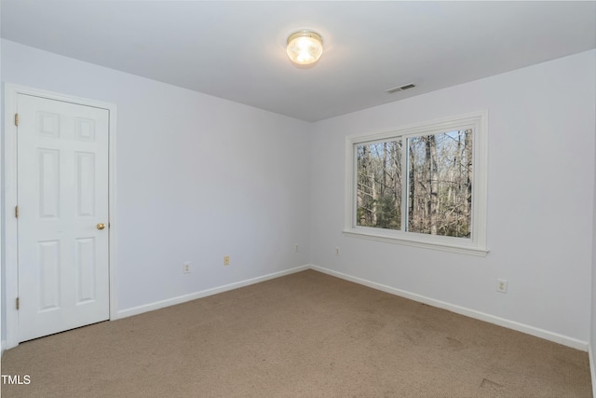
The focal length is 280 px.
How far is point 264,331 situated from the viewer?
8.59 feet

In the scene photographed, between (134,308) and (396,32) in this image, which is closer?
(396,32)

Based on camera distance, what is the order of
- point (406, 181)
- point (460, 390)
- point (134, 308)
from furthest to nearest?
point (406, 181) → point (134, 308) → point (460, 390)

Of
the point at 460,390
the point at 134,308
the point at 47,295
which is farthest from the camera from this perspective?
the point at 134,308

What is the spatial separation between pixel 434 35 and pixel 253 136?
2484mm

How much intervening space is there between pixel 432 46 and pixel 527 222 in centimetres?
180

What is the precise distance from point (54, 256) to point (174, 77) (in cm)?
202

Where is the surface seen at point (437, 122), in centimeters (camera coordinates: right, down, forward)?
(158, -86, 320)

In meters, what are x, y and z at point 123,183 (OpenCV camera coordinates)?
(-1.76, -0.16, 2.85)

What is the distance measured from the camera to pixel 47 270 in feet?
8.10

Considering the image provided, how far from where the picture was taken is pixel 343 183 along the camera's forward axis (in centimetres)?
425

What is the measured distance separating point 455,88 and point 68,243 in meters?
4.13

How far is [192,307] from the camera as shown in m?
3.14

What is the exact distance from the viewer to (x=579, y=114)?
2.34 meters

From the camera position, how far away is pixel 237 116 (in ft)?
12.3

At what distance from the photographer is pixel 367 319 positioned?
287 cm

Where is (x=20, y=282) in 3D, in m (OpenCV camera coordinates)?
(-2.31, 0.70, 2.35)

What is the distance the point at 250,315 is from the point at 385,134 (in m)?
2.75

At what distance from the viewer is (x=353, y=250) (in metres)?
4.09

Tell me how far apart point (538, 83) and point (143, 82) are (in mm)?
3792

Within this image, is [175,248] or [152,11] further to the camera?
[175,248]

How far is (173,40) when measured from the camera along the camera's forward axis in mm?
2209

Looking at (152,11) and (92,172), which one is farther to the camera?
(92,172)
